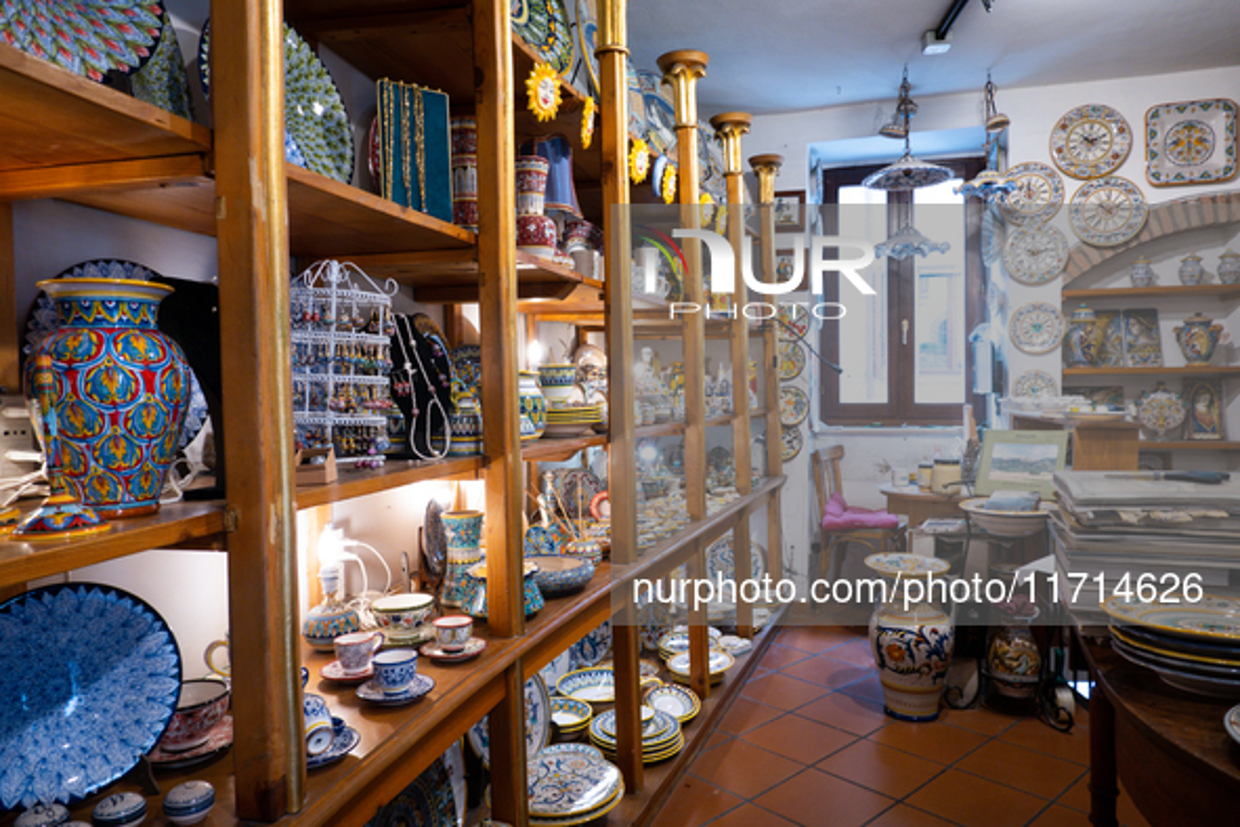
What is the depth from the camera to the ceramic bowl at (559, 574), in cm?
187.0
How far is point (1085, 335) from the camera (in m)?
4.062
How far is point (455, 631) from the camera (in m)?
1.426
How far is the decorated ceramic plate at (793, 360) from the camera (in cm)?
448.8
